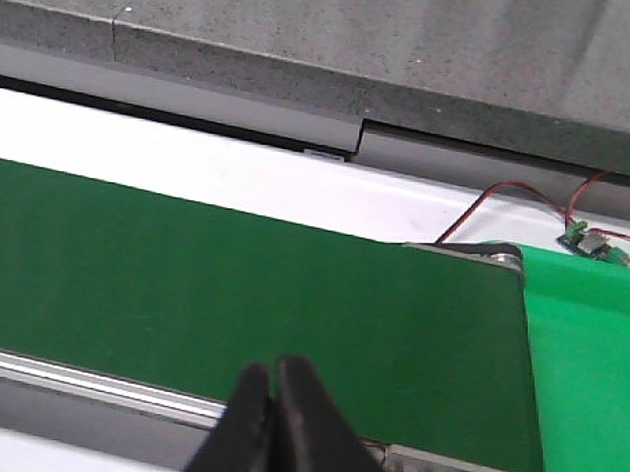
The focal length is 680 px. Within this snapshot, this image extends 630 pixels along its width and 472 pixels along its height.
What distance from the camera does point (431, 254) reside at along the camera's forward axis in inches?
17.47

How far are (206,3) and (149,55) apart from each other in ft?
0.288

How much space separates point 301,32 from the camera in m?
0.611

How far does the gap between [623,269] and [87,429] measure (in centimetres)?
39.1

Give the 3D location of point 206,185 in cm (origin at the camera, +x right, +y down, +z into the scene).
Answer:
(-9.2, -4.3, 57.4)

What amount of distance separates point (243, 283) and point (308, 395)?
0.303m

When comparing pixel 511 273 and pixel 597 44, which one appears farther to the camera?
pixel 597 44

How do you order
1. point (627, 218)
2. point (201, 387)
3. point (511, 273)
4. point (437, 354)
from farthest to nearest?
point (627, 218)
point (511, 273)
point (437, 354)
point (201, 387)

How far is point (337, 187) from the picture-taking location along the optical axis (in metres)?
0.601

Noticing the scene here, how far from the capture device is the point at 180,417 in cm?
34.3

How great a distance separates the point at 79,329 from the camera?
13.96 inches

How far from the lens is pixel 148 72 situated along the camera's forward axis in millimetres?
602

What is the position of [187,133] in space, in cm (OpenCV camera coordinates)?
(-11.9, -9.6, 62.7)

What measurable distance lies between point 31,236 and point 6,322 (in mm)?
67

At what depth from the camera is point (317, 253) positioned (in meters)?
0.429

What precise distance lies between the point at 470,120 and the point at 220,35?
0.737ft

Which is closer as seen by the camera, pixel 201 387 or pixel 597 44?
pixel 201 387

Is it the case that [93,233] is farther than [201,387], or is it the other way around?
[93,233]

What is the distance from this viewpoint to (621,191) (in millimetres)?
610

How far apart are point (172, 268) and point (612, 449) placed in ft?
0.952

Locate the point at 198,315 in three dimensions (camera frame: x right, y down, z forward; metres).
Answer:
(-0.065, 0.044, 0.375)

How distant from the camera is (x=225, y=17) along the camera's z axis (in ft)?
2.009

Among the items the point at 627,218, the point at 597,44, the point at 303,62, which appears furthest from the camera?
the point at 597,44
